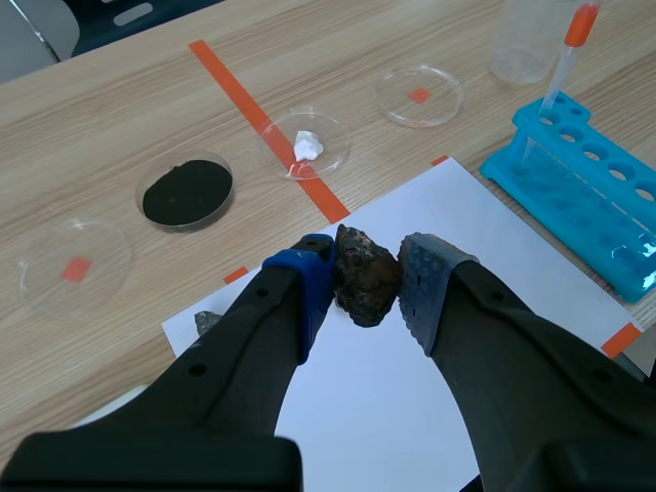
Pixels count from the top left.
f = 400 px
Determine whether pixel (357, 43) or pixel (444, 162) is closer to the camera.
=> pixel (444, 162)
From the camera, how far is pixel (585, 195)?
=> 339 mm
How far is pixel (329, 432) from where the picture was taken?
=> 265 mm
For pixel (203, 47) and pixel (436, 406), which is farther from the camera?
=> pixel (203, 47)
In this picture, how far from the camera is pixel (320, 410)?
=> 273 mm
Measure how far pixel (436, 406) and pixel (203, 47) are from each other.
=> 471 mm
